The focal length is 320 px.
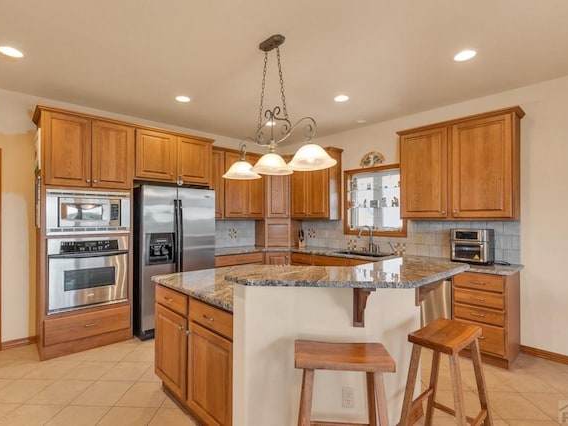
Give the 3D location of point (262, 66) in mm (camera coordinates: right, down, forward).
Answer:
(-185, -1254, 2762)

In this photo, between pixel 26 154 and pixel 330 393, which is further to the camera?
pixel 26 154

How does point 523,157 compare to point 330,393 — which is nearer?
point 330,393

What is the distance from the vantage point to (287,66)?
276 cm

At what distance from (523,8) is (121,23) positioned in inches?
101

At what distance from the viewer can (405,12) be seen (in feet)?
6.79

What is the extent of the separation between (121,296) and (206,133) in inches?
104

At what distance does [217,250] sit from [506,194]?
139 inches

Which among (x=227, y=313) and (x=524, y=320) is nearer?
(x=227, y=313)

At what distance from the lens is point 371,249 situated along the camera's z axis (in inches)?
172

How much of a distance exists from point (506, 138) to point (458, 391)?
249cm

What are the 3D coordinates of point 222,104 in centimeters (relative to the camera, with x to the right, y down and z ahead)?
(-71, -124, 369)

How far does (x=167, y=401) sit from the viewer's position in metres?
2.35

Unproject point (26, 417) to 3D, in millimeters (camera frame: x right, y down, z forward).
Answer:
(-1741, 1381, 2151)

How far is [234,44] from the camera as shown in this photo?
2403 millimetres

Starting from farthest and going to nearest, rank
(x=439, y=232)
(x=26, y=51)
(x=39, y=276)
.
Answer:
(x=439, y=232) > (x=39, y=276) > (x=26, y=51)

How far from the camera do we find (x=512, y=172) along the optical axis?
307cm

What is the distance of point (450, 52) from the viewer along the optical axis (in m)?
2.56

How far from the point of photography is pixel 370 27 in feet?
7.29

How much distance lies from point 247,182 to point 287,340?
3.49 m

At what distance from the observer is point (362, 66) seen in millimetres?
2791

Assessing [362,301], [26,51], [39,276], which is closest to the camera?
[362,301]

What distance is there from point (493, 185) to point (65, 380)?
4.21 metres
